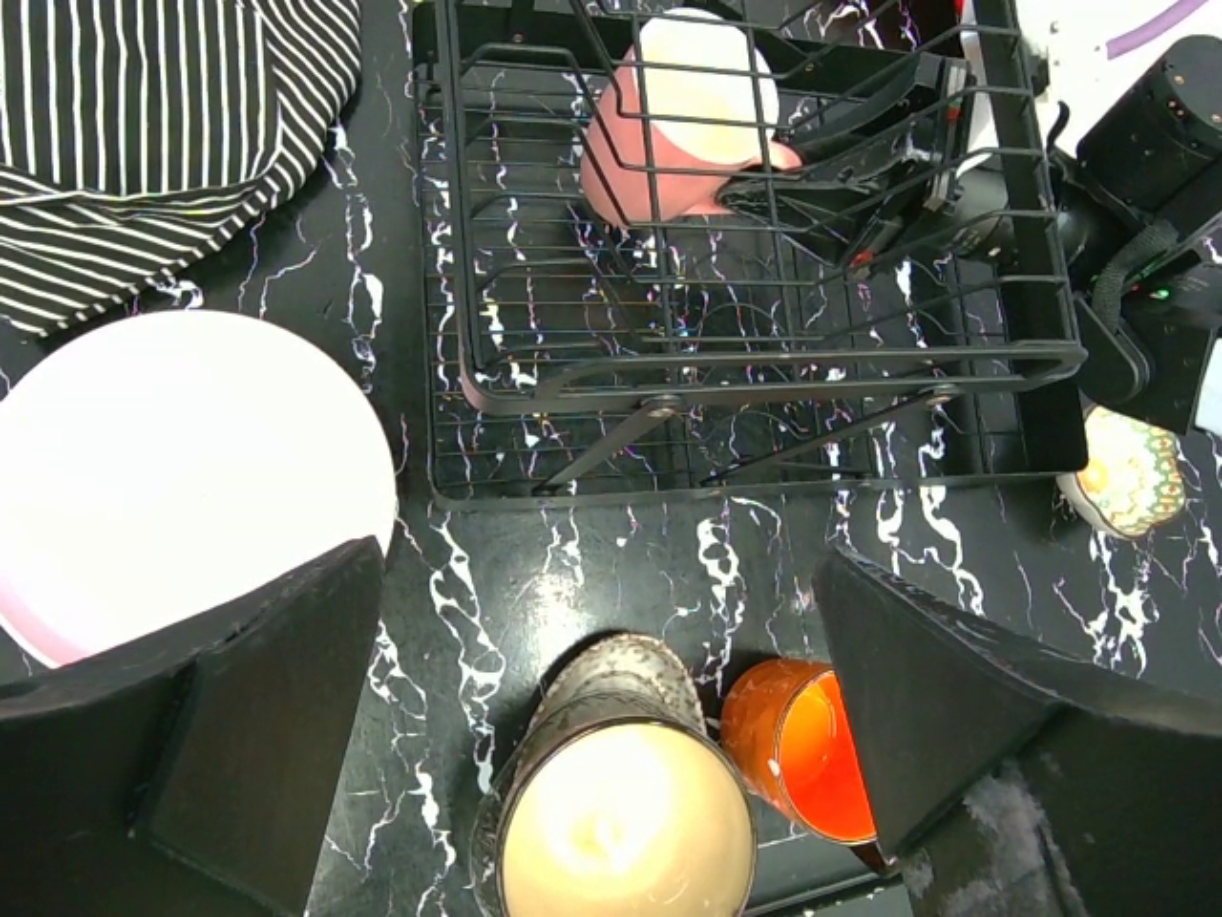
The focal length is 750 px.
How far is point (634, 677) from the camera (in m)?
0.44
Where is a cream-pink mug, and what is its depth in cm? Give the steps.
Location: (718, 148)
Edge pixels: (585, 150), (774, 85)
Size in pixels = sqrt((774 - 585)^2 + (150 - 85)^2) = 200 px
Actual size: about 10.2 cm
Depth = focal length * actual size / size in pixels = 750 * 10.2 / 200 = 38.2 cm
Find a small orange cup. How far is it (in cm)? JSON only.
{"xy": [778, 715], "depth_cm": 38.4}
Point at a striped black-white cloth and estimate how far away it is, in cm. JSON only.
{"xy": [163, 123], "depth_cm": 38.2}
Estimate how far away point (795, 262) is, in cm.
51.6
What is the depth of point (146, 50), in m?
0.38
